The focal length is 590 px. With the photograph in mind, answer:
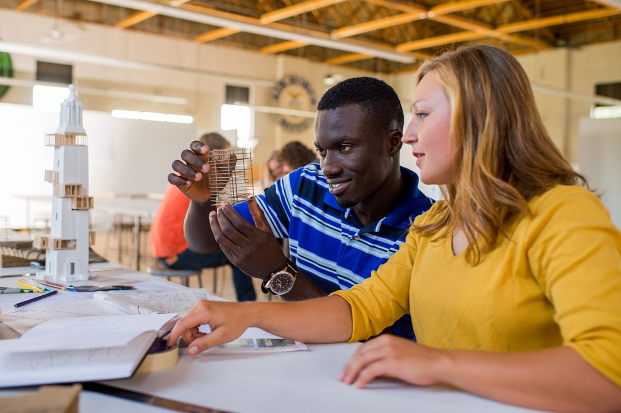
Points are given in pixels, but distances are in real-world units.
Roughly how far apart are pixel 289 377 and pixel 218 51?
11318 millimetres

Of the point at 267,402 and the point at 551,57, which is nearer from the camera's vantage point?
the point at 267,402

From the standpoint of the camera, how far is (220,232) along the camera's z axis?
1409mm

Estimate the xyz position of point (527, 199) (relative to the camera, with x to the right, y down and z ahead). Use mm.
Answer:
(373, -12, 1010)

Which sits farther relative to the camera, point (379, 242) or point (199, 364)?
point (379, 242)

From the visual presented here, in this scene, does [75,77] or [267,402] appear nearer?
[267,402]

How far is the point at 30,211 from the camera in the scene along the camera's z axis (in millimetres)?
9266

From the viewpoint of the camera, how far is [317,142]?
1.65m

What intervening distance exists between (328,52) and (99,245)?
6.88 m

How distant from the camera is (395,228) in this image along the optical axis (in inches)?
63.4

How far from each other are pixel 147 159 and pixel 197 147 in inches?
237

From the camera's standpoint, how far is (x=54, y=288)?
164 cm

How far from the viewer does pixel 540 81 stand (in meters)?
11.3

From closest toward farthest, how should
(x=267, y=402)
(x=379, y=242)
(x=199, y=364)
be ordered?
(x=267, y=402) → (x=199, y=364) → (x=379, y=242)

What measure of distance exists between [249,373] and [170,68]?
23.8ft

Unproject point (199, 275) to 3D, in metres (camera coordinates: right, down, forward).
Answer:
(-0.75, 0.46, 3.95)

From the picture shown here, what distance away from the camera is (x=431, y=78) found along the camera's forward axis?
1.10 metres

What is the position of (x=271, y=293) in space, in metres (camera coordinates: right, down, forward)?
(-0.10, 0.23, 1.54)

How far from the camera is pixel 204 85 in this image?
1155 cm

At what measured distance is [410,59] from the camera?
7227 millimetres

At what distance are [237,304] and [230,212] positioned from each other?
355 mm

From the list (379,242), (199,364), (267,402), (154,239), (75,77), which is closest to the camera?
(267,402)

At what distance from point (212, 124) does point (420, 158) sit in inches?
426
